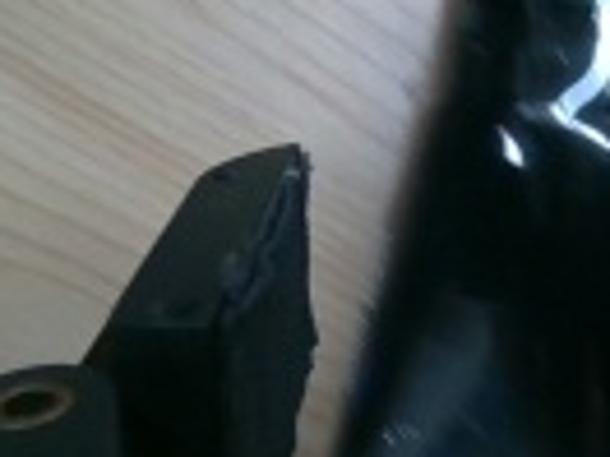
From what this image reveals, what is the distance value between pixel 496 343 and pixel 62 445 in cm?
6.4

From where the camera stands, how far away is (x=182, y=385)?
0.241ft

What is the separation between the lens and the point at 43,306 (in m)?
0.167

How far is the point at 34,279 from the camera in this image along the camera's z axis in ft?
0.551

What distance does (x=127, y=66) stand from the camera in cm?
17.0

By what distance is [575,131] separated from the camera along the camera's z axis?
0.120 meters

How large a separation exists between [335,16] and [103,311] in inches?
2.38

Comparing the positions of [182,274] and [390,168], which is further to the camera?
[390,168]

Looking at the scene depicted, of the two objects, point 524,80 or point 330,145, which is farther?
point 330,145

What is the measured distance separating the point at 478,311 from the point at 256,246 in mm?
45

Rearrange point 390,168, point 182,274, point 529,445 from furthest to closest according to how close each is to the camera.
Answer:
1. point 390,168
2. point 529,445
3. point 182,274

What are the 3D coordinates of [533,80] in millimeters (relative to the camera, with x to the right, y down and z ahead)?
(29, -18, 122)

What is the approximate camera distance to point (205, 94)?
16.8 cm

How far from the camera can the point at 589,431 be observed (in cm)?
11.8

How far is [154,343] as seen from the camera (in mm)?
73

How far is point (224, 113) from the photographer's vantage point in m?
0.167

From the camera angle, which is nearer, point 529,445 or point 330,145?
point 529,445

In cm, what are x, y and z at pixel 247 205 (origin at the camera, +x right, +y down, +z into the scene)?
(-0.5, -0.2, 9.0)

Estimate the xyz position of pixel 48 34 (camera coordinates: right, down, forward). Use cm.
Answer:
(-4.2, -3.3, 17.3)

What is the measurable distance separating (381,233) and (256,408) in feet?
0.279

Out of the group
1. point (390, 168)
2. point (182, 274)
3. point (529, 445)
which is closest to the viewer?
point (182, 274)

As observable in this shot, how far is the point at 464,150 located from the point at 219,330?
2.37 inches

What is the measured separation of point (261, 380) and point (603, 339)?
54 millimetres
